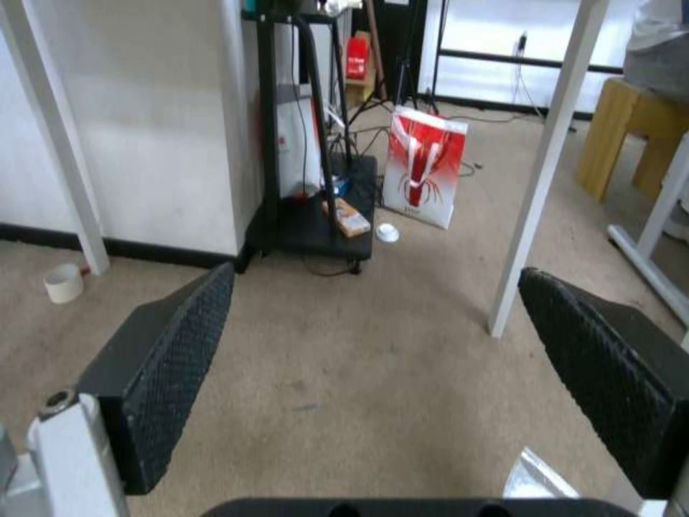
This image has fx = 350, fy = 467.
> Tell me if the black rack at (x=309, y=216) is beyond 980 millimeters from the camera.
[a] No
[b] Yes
[b] Yes
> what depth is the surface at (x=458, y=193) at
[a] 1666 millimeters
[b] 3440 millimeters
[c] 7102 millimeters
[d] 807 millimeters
[a] 1666 millimeters
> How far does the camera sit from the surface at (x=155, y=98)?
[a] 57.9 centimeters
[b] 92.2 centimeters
[b] 92.2 centimeters
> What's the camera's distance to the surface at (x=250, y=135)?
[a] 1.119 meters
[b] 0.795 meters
[a] 1.119 meters
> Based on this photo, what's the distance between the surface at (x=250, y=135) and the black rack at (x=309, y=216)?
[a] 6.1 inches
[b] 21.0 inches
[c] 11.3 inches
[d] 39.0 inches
[c] 11.3 inches
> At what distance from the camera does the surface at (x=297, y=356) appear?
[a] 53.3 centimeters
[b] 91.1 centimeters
[b] 91.1 centimeters
